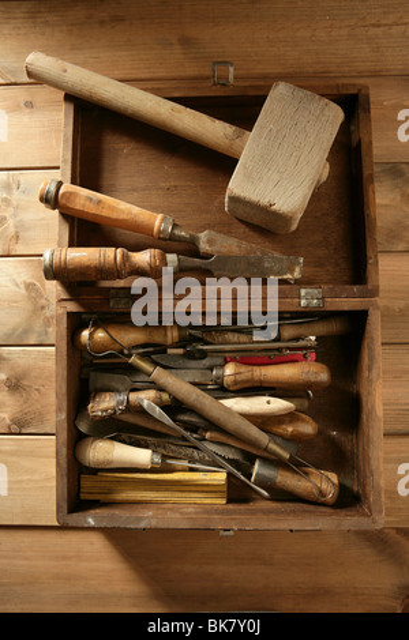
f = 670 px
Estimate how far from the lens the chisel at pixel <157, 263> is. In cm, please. Its depth is about 71.8 cm.
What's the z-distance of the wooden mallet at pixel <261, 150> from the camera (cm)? Depth: 73.6 cm.
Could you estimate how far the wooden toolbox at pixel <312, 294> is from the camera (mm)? Looks like 737 mm.
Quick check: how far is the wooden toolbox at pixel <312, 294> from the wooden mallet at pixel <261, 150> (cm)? Around 16.9 cm, point to point.
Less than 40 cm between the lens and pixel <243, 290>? No.
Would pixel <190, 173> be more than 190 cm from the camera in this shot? No.
